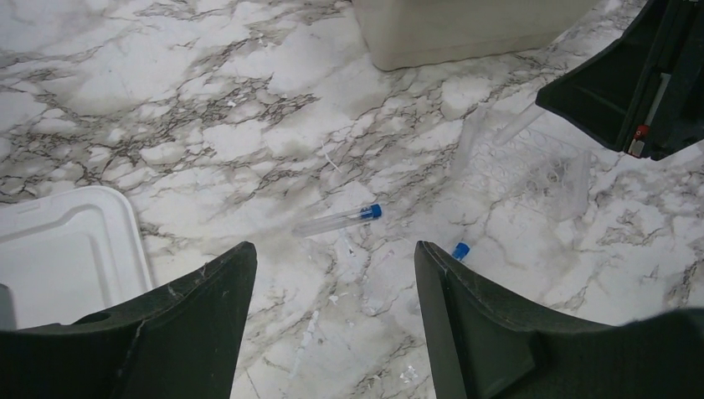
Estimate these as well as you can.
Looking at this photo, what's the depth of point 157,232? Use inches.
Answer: Its depth is about 12.8 inches.
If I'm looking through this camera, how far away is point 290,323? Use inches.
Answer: 12.5 inches or so.
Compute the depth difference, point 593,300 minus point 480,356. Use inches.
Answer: That's about 11.4 inches.
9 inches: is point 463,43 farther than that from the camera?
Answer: Yes
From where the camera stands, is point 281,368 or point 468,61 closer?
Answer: The nearer one is point 281,368.
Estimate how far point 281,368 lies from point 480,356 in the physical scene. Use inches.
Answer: Looks like 10.5 inches.
